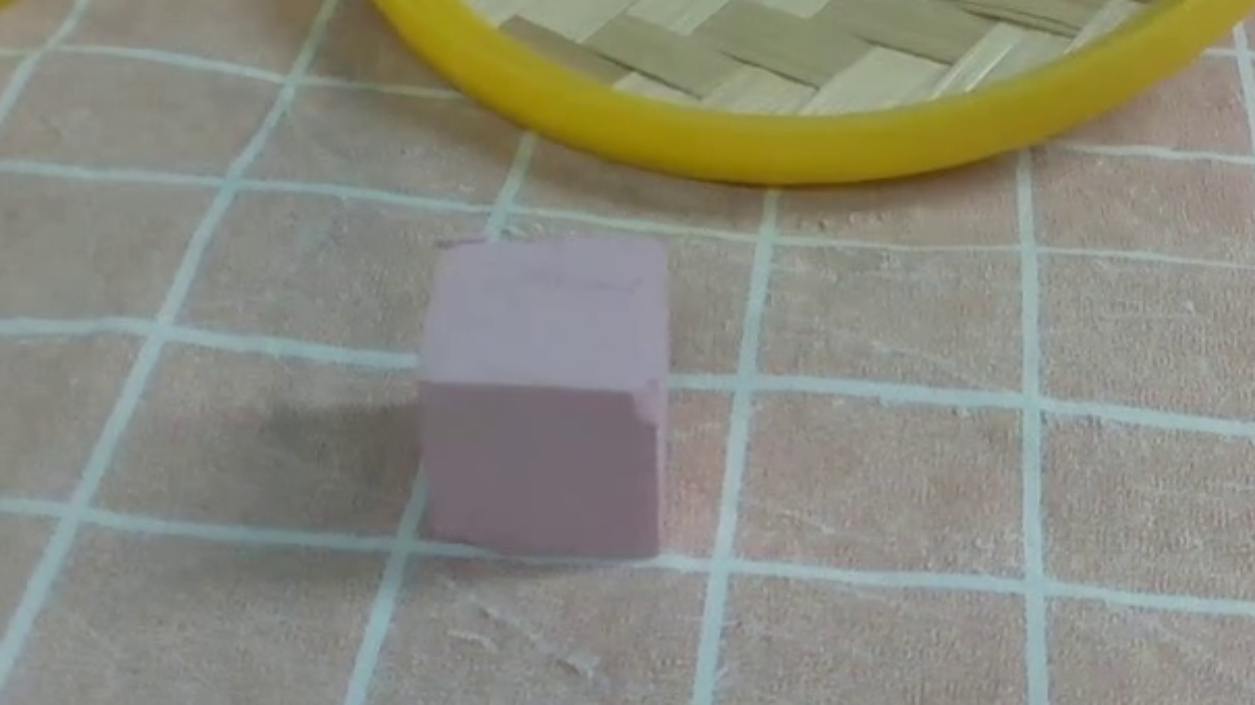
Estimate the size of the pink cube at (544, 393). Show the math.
True span ≈ 4.8 cm
Opposite edges: (540, 555), (548, 240)
Span in the image = √((548 − 540)² + (555 − 240)²) = 315 px
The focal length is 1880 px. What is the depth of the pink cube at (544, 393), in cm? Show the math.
Distance = focal length × true span ÷ span in the image = 1880 × 4.8 ÷ 315 = 28.6 cm
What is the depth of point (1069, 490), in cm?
30.2
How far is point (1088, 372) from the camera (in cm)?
32.3
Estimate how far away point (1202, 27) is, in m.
0.351
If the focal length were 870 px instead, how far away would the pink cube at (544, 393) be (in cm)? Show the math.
Distance = focal length × true span ÷ span in the image = 870 × 4.8 ÷ 315 = 13.3 cm
